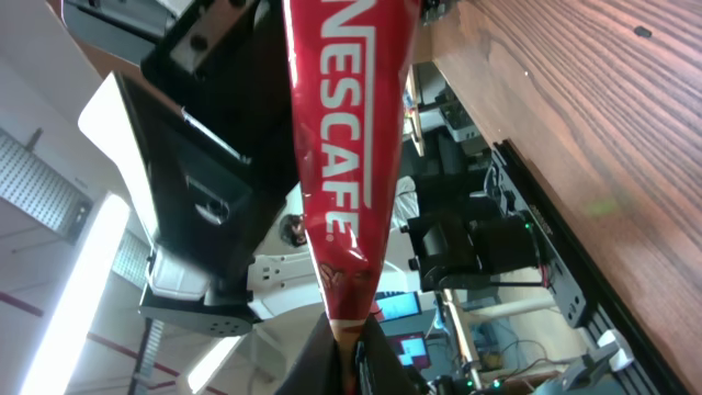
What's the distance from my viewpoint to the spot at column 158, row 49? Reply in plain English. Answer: From the viewpoint of this photo, the spot at column 158, row 49 is 124 mm away.
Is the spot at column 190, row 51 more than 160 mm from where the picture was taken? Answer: nope
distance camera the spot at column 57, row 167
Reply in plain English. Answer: The spot at column 57, row 167 is at a depth of 2036 mm.
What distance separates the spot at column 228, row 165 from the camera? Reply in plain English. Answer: The spot at column 228, row 165 sits 122 mm from the camera.
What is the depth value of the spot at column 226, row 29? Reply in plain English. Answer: In this image, the depth of the spot at column 226, row 29 is roughly 128 mm.
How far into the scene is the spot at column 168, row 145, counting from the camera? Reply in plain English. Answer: The camera is separated from the spot at column 168, row 145 by 107 mm.
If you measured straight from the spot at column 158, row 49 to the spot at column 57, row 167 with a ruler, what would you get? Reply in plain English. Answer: Measured point to point, the spot at column 158, row 49 and the spot at column 57, row 167 are 2503 mm apart.
